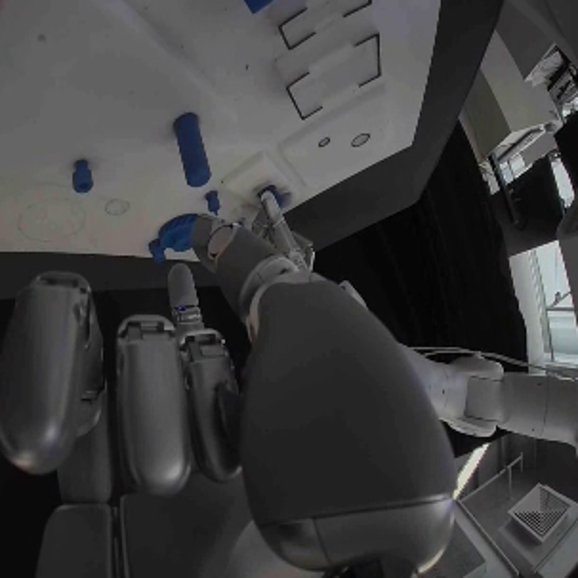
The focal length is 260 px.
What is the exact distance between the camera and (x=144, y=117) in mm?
124

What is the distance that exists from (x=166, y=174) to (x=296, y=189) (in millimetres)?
190

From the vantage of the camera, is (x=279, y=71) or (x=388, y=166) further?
(x=388, y=166)

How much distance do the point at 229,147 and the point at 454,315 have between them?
145.5 centimetres

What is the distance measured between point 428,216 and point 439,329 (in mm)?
498

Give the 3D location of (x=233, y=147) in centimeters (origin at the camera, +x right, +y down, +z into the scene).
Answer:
(-4.6, -10.1, 21.2)

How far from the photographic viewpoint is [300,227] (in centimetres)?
51.9

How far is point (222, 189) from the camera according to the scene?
267 millimetres

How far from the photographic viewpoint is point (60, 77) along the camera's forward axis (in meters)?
0.07

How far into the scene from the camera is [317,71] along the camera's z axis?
14.6 cm

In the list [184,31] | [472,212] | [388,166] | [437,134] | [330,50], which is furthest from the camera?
[472,212]

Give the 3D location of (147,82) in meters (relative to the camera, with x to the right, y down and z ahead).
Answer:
(-0.071, -0.090, 0.107)

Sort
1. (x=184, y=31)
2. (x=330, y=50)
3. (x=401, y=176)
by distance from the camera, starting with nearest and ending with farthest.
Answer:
(x=184, y=31), (x=330, y=50), (x=401, y=176)

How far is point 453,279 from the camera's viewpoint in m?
1.28

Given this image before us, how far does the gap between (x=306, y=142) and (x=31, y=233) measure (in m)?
0.27

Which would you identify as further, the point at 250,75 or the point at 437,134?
the point at 437,134

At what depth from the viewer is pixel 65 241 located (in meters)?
0.20

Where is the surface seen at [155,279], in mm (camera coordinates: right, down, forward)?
(-249, -17, 437)

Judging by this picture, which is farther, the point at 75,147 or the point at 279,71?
the point at 279,71

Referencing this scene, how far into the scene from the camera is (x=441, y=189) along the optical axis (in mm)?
1312

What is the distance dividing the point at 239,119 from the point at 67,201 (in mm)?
151

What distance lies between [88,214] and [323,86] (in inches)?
8.51

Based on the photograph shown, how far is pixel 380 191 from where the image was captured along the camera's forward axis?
0.49 meters
